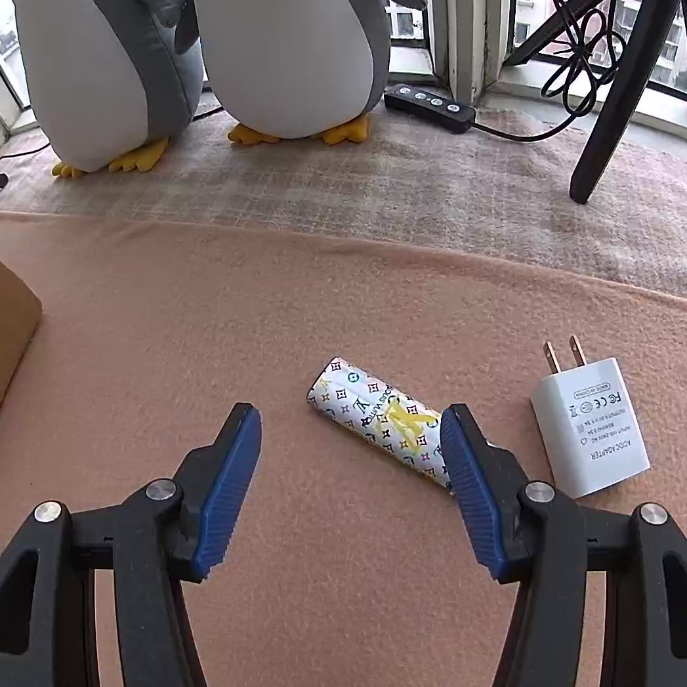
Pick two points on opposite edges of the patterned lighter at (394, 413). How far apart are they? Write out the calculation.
Physical size ≈ 2.3 cm
Edges: (375, 446), (406, 395)
Apparent size = sqrt((406 - 375)^2 + (446 - 395)^2) = 60 px
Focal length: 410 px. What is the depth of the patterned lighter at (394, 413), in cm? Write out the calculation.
Depth = focal length * physical size / apparent size = 410 * 2.3 / 60 = 15.7 cm
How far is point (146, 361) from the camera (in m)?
0.188
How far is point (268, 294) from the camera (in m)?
0.198
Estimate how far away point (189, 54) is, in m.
0.260
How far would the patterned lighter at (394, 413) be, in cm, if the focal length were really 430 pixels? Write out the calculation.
Depth = focal length * physical size / apparent size = 430 * 2.3 / 60 = 16.5 cm
